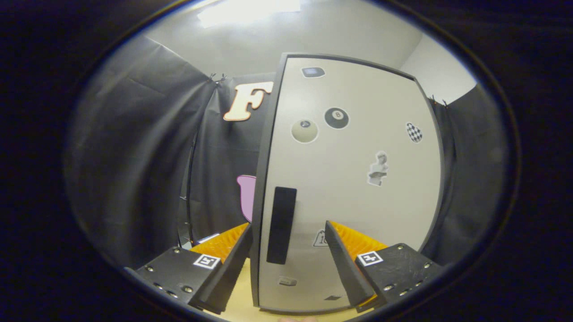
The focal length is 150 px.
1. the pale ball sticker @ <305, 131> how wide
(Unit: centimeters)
4.1
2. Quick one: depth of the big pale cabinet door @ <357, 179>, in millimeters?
201
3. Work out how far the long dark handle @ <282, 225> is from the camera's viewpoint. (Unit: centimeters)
17.9
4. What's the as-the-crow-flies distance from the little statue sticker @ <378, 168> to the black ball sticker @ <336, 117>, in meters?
0.115
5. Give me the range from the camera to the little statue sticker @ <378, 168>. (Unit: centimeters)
19.9
